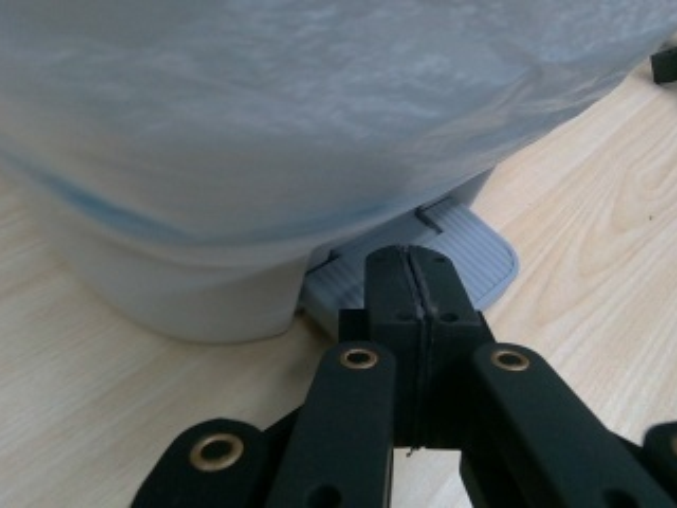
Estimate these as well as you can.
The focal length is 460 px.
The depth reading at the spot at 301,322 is 0.159 metres.
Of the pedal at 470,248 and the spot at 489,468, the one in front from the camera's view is the spot at 489,468.
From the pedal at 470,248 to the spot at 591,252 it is 0.090 metres.
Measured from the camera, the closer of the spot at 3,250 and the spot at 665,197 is the spot at 3,250.
